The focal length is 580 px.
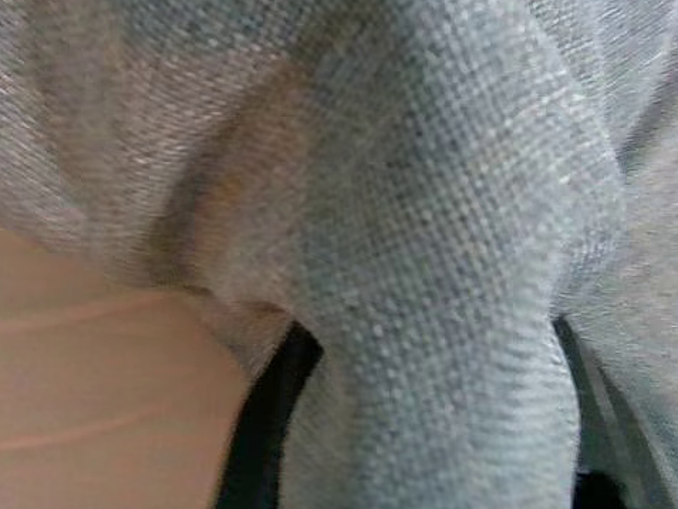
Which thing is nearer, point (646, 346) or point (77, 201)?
point (77, 201)

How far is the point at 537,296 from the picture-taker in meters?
0.058

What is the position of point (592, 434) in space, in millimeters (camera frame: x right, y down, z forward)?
(30, 21, 67)

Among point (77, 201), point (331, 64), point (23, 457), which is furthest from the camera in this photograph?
point (23, 457)

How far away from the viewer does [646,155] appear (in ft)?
0.322

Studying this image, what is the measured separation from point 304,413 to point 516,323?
26 millimetres

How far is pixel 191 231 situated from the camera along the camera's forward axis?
0.079m

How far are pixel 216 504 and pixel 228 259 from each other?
2.9 centimetres

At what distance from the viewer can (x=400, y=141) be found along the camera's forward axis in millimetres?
56

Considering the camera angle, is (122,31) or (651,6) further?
(651,6)

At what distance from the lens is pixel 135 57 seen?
0.063m

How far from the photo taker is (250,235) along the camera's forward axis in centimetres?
7.0

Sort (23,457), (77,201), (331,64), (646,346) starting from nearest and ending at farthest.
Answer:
(331,64)
(77,201)
(646,346)
(23,457)

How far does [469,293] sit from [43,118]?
0.057 meters

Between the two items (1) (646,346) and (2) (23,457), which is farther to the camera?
(2) (23,457)

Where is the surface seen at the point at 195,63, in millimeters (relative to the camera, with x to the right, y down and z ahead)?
(-15, -20, 61)

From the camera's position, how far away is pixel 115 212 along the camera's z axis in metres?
0.077

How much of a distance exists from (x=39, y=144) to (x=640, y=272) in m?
0.096

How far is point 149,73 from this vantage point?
0.063 m

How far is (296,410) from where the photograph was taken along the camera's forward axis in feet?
0.226

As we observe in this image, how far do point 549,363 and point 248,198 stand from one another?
1.52 inches

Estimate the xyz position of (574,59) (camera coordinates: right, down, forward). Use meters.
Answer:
(0.031, -0.026, 0.073)

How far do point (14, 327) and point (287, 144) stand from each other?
4.02 inches
